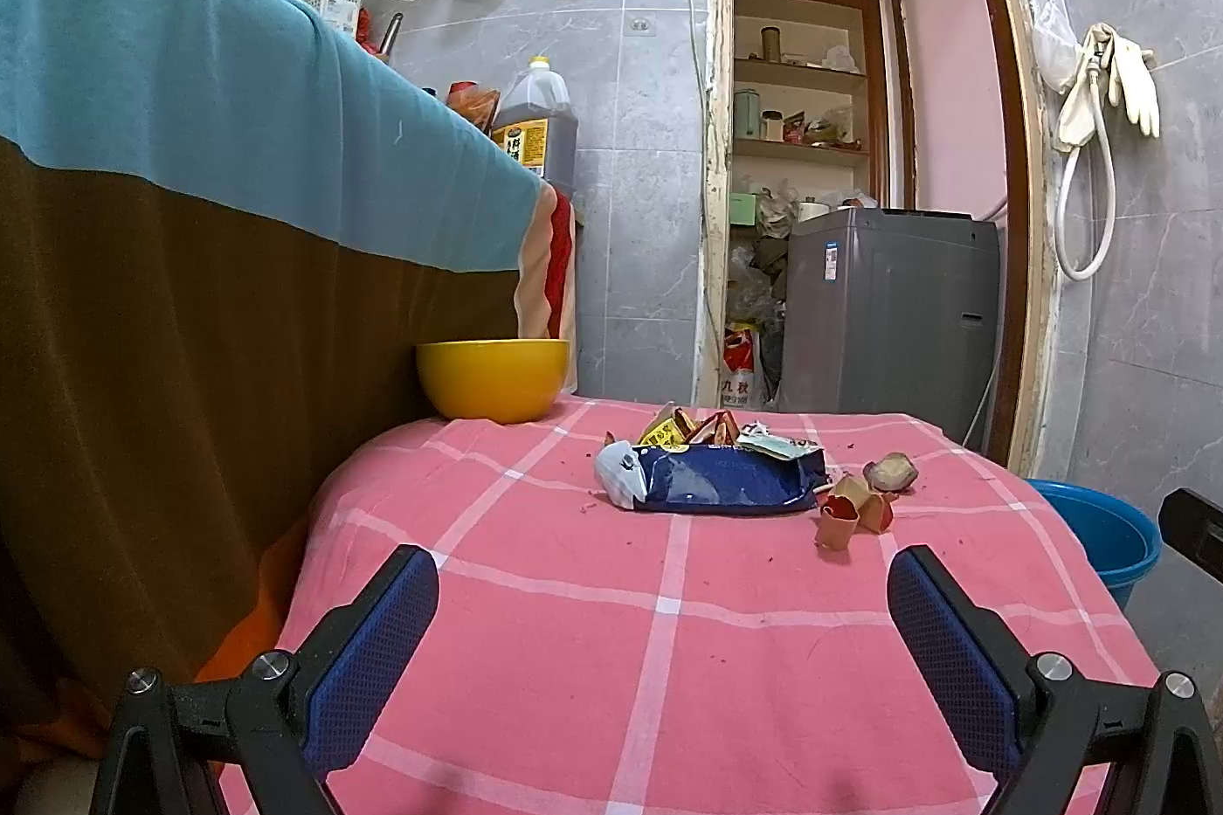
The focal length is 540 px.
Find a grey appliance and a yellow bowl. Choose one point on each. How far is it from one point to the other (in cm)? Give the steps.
Grey appliance: pixel (889, 294), depth: about 123.5 cm
Yellow bowl: pixel (506, 381), depth: about 40.1 cm
Difference in the image plane: about 73.6 cm
Depth difference = 123.5 - 40.1 = 83.4 cm
Total distance = sqrt(difference in the image plane^2 + depth difference^2) = sqrt(73.6^2 + 83.4^2) = 111.2 cm
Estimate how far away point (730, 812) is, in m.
0.11
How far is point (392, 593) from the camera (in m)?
0.09
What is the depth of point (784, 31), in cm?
195.2
